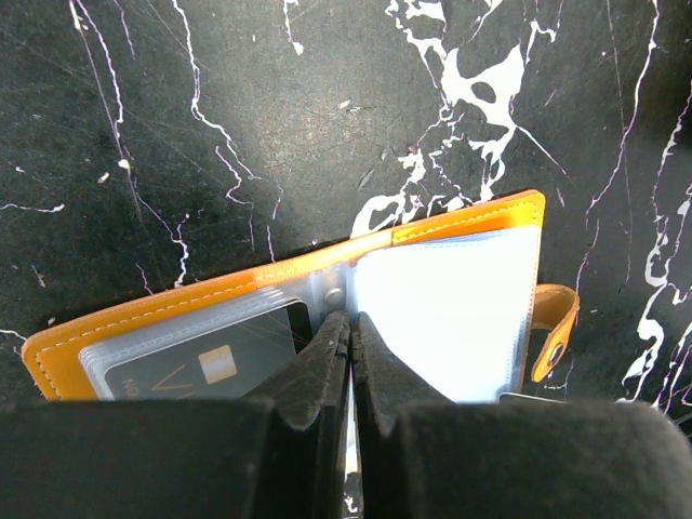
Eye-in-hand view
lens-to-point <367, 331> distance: 4.8 inches
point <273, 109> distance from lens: 4.5 inches
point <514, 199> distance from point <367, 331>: 2.8 inches
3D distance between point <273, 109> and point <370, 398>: 2.8 inches
